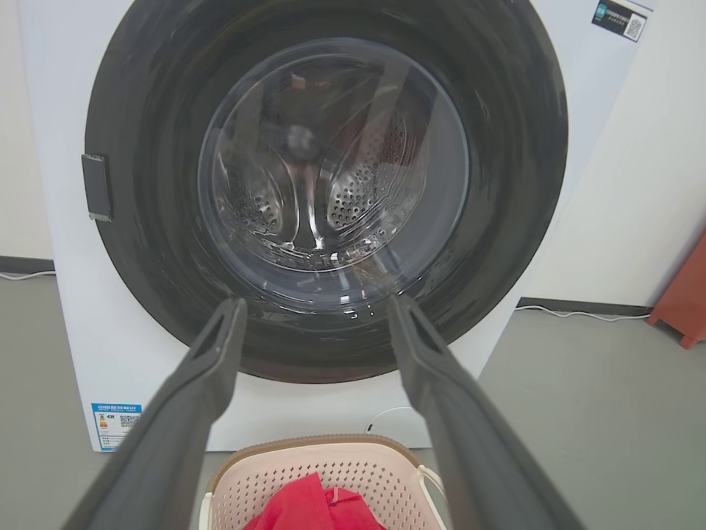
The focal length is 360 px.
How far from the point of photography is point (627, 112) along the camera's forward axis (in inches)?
36.32

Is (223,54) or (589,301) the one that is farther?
(589,301)

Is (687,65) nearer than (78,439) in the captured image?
No

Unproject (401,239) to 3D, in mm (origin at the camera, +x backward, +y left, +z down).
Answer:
(-479, -63, -34)

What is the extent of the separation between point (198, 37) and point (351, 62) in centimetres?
14.3

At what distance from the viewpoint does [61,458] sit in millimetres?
537

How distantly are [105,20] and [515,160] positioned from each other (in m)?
0.41

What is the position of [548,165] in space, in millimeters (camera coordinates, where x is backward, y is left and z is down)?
(-398, -209, -108)

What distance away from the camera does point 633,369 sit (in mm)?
1073

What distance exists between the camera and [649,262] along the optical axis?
3.928 feet

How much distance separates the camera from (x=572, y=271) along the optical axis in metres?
1.16

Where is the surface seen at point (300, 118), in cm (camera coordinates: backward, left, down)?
(-38.2, 5.8, -16.0)

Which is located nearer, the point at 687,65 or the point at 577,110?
the point at 577,110

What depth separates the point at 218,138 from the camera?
0.36 m

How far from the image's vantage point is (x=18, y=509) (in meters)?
0.46

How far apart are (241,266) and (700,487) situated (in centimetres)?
103.2

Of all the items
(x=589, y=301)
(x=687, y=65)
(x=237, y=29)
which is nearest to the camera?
(x=237, y=29)

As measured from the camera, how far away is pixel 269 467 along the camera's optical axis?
0.50 m

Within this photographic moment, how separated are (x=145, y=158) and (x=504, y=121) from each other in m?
0.36

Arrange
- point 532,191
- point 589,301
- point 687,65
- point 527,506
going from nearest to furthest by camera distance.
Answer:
point 527,506
point 532,191
point 687,65
point 589,301

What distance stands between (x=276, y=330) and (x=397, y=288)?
0.16 meters

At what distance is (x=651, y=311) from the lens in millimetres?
1302

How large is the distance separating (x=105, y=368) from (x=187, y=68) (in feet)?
1.31
